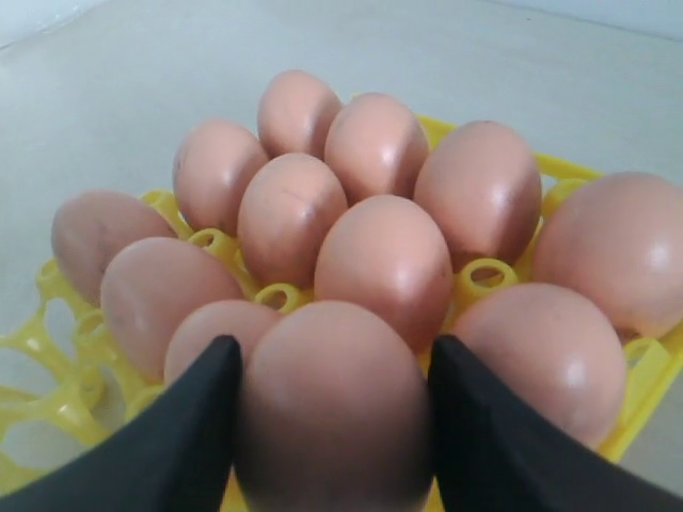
[request] Work out how far the tray seen at (486, 280) is from the camera's viewpoint.
[reply] 16.9 centimetres
[request] Please tell me the depth of the surface at (153, 181) as seen from the camera.
[reply] 34.8 centimetres
[request] Of the surface at (187, 298) and the surface at (409, 440), is the latter farther from the camera?
[reply] no
[request] Estimate the camera's range to the brown egg seen at (333, 405).
[reply] 9.1 centimetres
